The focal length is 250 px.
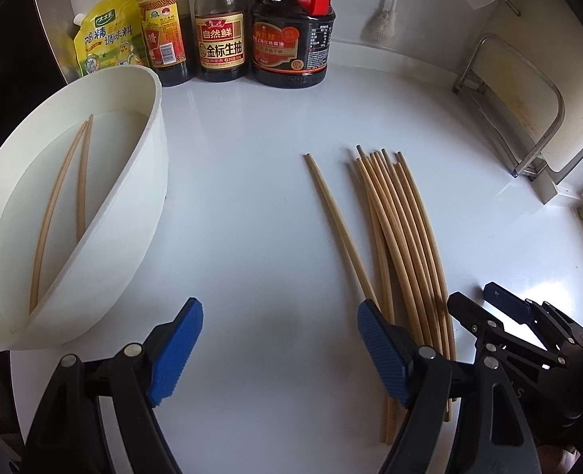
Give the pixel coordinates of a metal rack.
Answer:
[521, 104]

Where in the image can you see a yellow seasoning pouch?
[105,45]

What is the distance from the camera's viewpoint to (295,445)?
0.115 metres

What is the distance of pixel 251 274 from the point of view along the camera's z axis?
16.4 centimetres

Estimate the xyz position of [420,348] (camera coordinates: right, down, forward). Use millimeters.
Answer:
(48, 41, 74)

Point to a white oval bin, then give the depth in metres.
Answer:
(143,192), 0.121 metres

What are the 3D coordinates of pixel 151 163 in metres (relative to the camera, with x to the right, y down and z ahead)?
(-0.082, -0.044, 0.124)

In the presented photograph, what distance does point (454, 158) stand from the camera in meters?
0.244

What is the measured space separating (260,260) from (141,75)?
0.197 m

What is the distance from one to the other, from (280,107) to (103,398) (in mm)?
322

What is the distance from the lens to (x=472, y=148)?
0.263 m

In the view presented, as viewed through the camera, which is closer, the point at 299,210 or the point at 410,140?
the point at 299,210

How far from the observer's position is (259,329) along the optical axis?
0.149 meters

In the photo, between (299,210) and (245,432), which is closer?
(245,432)

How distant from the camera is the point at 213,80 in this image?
0.266 metres

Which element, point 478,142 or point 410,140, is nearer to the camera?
point 410,140

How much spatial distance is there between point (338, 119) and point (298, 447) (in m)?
0.300

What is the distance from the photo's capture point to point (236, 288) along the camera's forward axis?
6.27 inches

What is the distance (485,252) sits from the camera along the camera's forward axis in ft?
0.624

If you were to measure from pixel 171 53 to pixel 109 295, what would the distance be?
289 mm
